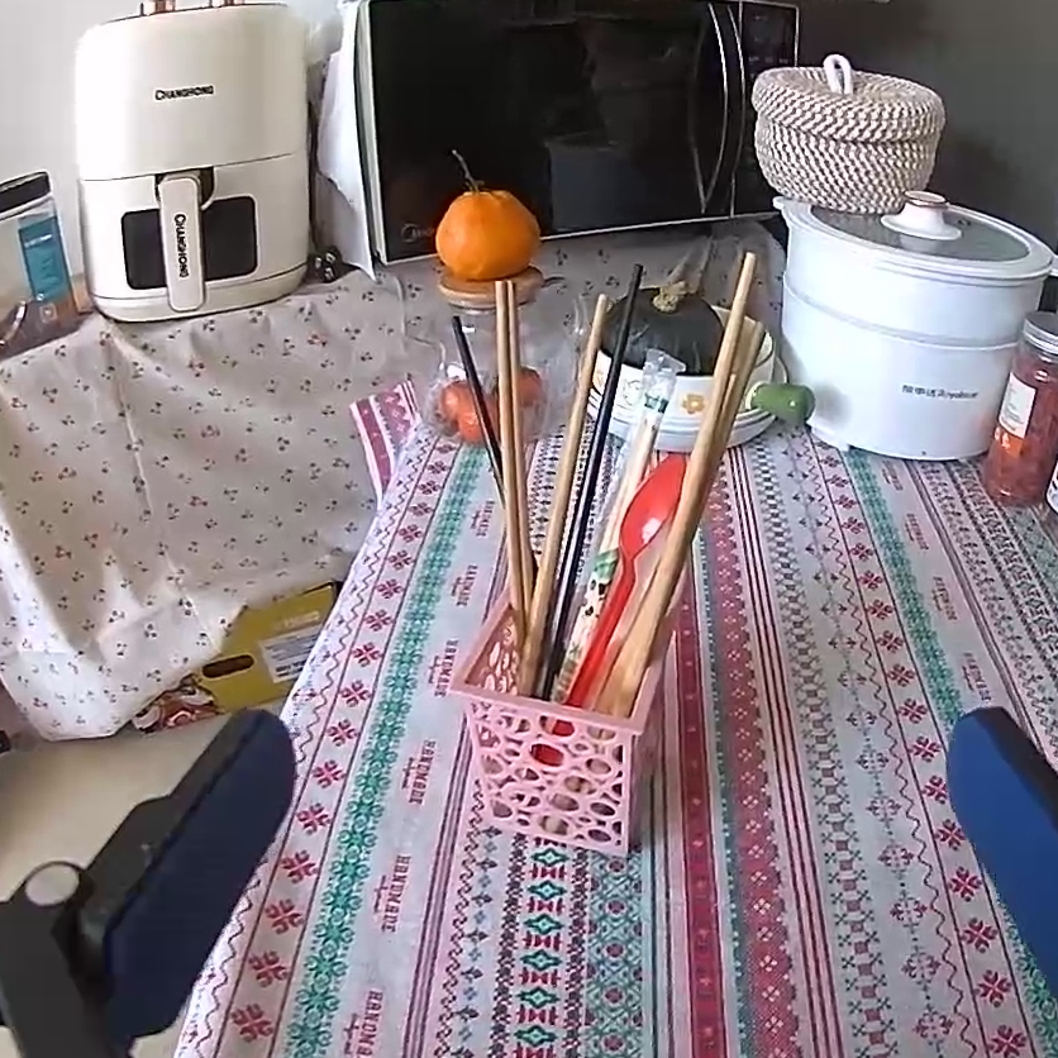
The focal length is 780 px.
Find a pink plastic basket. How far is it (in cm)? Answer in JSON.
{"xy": [549, 770], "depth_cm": 30.5}
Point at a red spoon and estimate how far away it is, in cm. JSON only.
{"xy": [654, 501], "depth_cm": 28.6}
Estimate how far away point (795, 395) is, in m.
0.57
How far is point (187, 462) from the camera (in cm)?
68.0
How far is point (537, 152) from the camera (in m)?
0.67
